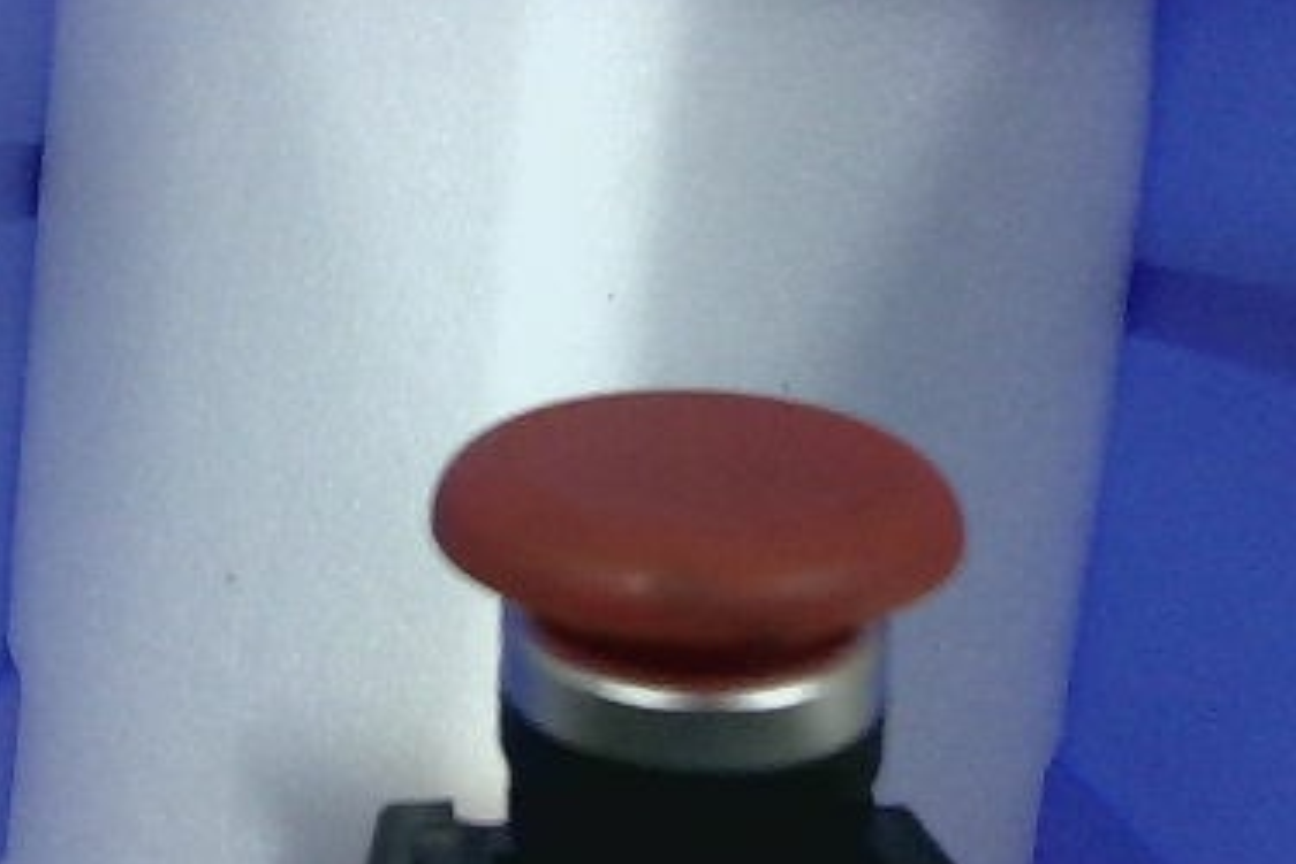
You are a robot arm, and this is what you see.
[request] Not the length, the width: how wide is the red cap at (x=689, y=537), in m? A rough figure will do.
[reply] 0.04
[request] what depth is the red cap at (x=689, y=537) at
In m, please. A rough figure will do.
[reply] 0.13
